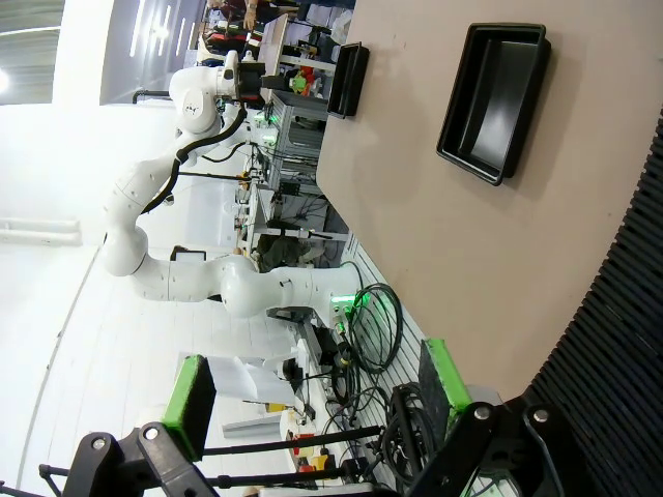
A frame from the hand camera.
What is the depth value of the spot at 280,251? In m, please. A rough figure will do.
2.95
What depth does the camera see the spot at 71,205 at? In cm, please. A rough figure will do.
352
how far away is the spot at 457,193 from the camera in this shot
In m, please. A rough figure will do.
0.48
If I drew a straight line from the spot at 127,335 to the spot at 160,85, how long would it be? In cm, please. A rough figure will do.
427
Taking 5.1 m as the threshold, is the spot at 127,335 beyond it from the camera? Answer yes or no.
no
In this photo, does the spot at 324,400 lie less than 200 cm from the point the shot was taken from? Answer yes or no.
yes
